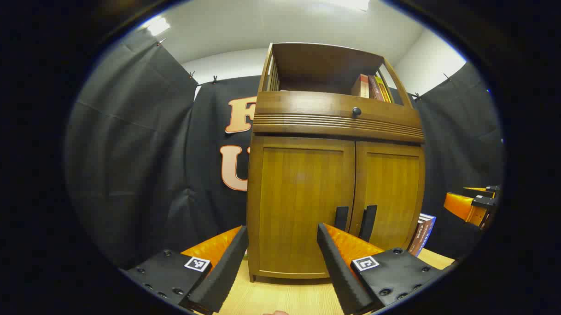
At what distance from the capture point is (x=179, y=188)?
0.647ft

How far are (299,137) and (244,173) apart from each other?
0.501ft

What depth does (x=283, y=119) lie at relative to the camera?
0.319 ft

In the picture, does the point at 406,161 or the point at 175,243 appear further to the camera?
the point at 175,243

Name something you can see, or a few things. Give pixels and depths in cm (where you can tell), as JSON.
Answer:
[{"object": "pale wooden table", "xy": [282, 301]}, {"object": "shoe cabinet", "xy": [335, 176], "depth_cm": 9.6}]

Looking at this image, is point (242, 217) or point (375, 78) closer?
point (375, 78)

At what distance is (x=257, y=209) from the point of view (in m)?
0.10

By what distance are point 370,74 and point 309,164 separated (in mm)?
197

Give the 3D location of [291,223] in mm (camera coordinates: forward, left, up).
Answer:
(95, -8, -53)

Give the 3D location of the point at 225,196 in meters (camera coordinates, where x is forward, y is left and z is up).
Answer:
(0.226, 0.092, -0.073)

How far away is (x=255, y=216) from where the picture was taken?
96mm

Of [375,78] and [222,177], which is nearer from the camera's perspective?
[375,78]

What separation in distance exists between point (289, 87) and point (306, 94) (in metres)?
0.14

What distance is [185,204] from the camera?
20.0 centimetres

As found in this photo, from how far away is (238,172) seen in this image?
0.746 ft

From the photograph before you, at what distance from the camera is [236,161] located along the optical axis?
8.97 inches

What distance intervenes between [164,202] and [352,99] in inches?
10.86

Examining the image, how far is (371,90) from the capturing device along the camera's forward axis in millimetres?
137
